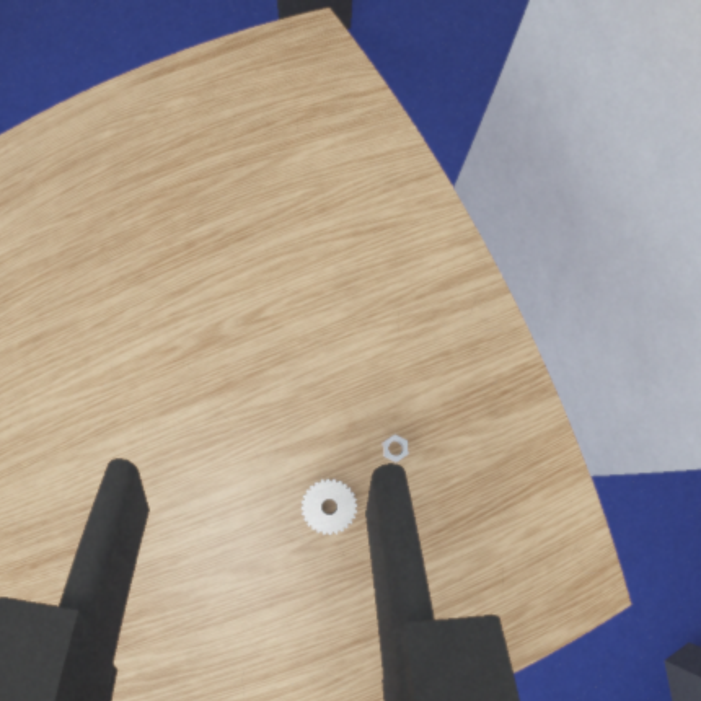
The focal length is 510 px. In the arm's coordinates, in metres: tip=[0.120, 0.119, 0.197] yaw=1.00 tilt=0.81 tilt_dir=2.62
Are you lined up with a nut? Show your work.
Nut: pixel (403, 445)
Where the gripper would land if lowered straight down: (299, 483)
Gap right in the picture: about 0.085 m
Gap up in the picture: about 0.031 m
Picture right, in the arm's axes = (cos(yaw), sin(yaw)) = (cos(1.00), sin(1.00)) = (0.540, 0.841)
Picture up, in the arm's axes = (-sin(yaw), cos(yaw)) = (-0.841, 0.540)
Move = gap right * picture right + gap up * picture up = 0.085 * (0.540, 0.841) + 0.031 * (-0.841, 0.540) = (0.020, 0.088) m
Goal = tip + move = (0.120, 0.119) + (0.020, 0.088) = (0.140, 0.207) m
Length of the move = sqrt(0.020^2 + 0.088^2) = 0.090 m
Lined up (within 0.02 m)? 0.090 >= 0.02, so no
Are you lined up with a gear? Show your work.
Gear: pixel (338, 514)
Where the gripper would land if lowered straight down: (299, 483)
Gap right in the picture: about 0.032 m
Gap up in the picture: about -0.024 m
Picture right, in the arm's axes = (cos(yaw), sin(yaw)) = (cos(1.00), sin(1.00)) = (0.540, 0.841)
Picture up, in the arm's axes = (-sin(yaw), cos(yaw)) = (-0.841, 0.540)
Move = gap right * picture right + gap up * picture up = 0.032 * (0.540, 0.841) + (-0.024) * (-0.841, 0.540) = (0.037, 0.014) m
Goal = tip + move = (0.120, 0.119) + (0.037, 0.014) = (0.157, 0.133) m
Length of the move = sqrt(0.037^2 + 0.014^2) = 0.040 m
Lined up (within 0.02 m)? 0.040 >= 0.02, so no
